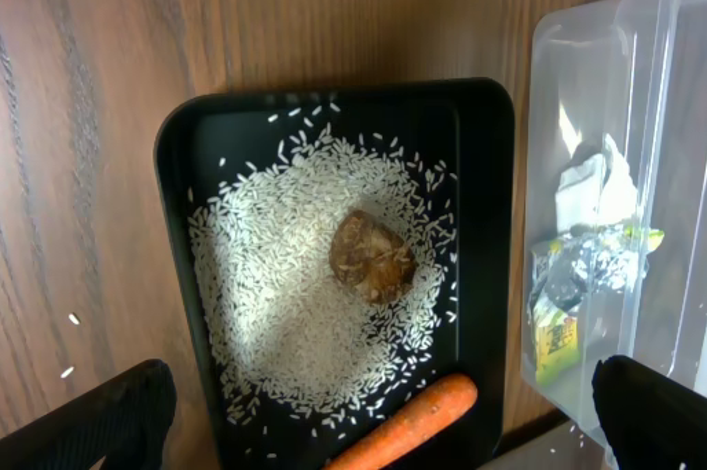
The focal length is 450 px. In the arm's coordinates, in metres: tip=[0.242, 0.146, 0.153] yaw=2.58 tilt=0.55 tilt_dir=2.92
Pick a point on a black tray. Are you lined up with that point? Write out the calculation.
Black tray: pixel (190, 154)
Spot straight below the gripper: (226, 213)
Gap right in the image ≈ -0.015 m
Gap up in the image ≈ 0.031 m
Image right, in the arm's axes = (cos(yaw), sin(yaw)) = (cos(2.58), sin(2.58)) = (-0.846, 0.533)
Image up, in the arm's axes = (-sin(yaw), cos(yaw)) = (-0.533, -0.846)
Move = gap right × image right + gap up × image up = -0.015 × (-0.846, 0.533) + 0.031 × (-0.533, -0.846) = (-0.004, -0.034) m
Target = tip + move = (0.242, 0.146) + (-0.004, -0.034) = (0.238, 0.112) m
Distance to move = √((-0.004)² + (-0.034)²) = 0.034 m
Lined up (within 0.02 m)? 0.034 ≥ 0.02, so no
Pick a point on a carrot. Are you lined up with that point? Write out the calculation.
Carrot: pixel (403, 422)
Spot straight below the gripper: (226, 213)
Gap right in the image ≈ 0.100 m
Gap up in the image ≈ -0.158 m
Image right, in the arm's axes = (cos(yaw), sin(yaw)) = (cos(2.58), sin(2.58)) = (-0.846, 0.533)
Image up, in the arm's axes = (-sin(yaw), cos(yaw)) = (-0.533, -0.846)
Move = gap right × image right + gap up × image up = 0.100 × (-0.846, 0.533) + (-0.158) × (-0.533, -0.846) = (0.000, 0.187) m
Target = tip + move = (0.242, 0.146) + (0.000, 0.187) = (0.242, 0.333) m
Distance to move = √(0.000² + 0.187²) = 0.187 m
Lined up (within 0.02 m)? 0.187 ≥ 0.02, so no
